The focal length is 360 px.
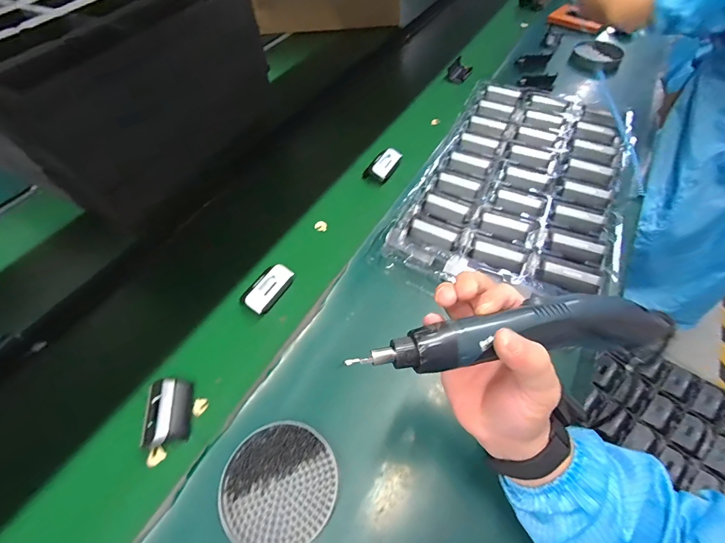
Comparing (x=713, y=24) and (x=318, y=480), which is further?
(x=713, y=24)

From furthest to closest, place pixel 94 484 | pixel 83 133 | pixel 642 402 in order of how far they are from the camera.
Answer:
1. pixel 642 402
2. pixel 83 133
3. pixel 94 484

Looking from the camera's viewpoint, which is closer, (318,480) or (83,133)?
(318,480)

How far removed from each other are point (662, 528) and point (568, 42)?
102.0 centimetres

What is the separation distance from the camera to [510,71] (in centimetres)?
87.5

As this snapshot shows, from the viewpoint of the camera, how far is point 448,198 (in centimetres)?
56.2

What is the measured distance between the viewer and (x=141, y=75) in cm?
54.8

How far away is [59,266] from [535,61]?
124.3 cm

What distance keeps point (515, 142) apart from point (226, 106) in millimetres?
517

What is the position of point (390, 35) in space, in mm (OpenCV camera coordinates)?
(83, -694, 1067)

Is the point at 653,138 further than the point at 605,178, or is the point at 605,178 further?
the point at 653,138

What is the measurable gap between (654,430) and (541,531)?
2.028 ft

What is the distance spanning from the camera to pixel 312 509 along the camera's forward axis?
35.6 cm

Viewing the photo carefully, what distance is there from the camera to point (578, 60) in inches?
35.14

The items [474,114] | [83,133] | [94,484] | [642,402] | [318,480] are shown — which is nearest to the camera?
[318,480]

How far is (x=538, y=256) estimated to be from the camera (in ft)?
1.569

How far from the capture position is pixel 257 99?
0.713 meters

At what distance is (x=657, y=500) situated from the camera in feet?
1.029

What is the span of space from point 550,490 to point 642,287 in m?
0.720

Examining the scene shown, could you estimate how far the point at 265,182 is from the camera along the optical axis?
2.388 ft

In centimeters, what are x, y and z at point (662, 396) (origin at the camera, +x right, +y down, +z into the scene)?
(63.6, 26.4, 76.9)

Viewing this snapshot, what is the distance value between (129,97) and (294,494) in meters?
0.597

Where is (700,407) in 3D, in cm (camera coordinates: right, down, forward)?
(69.9, 28.3, 75.3)
